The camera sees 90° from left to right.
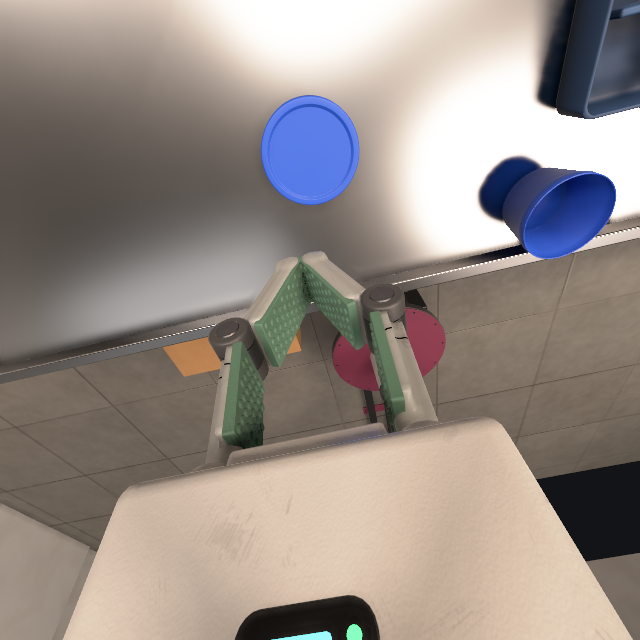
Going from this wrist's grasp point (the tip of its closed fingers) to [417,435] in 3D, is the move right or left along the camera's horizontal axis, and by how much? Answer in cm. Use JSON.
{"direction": "right", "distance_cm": 2.4}

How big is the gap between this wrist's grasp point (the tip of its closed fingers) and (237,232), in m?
0.177

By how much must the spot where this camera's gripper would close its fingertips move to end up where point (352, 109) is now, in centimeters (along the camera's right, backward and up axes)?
(3.2, -9.4, 14.8)

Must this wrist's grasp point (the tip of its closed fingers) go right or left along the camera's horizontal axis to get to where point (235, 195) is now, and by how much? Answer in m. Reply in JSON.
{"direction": "left", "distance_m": 0.068}

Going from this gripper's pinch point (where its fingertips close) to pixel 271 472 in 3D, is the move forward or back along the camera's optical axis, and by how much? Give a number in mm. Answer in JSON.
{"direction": "back", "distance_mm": 98}

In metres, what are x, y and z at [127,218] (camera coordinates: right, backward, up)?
(-0.173, -0.289, 0.091)

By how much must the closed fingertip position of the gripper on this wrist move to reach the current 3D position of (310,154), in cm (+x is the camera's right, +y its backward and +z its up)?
(-0.1, -10.5, 11.8)

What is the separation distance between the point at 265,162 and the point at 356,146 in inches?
2.95

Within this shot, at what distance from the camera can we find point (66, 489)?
2.283 meters

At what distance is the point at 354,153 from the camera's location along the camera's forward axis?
263 millimetres

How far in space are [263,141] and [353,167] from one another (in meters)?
0.076

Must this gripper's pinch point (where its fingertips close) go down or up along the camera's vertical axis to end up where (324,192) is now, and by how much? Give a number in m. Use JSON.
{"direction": "up", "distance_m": 0.095}

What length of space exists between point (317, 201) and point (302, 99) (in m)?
0.075

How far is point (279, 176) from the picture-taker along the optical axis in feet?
0.888

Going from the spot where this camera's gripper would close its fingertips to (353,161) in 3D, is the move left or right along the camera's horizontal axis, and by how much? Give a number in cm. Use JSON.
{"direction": "right", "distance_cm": 3.4}

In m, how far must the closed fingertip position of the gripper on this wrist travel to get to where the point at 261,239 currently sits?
0.173

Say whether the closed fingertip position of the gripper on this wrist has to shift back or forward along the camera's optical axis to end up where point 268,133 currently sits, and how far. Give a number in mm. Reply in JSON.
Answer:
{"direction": "forward", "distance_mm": 92}

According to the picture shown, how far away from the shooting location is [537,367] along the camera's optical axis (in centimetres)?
187.5

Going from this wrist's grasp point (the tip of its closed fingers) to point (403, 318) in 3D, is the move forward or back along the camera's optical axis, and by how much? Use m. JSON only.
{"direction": "back", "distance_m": 0.041}

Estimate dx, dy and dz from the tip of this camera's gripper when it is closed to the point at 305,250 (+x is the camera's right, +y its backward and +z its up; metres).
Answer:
(-0.008, -0.165, 0.052)
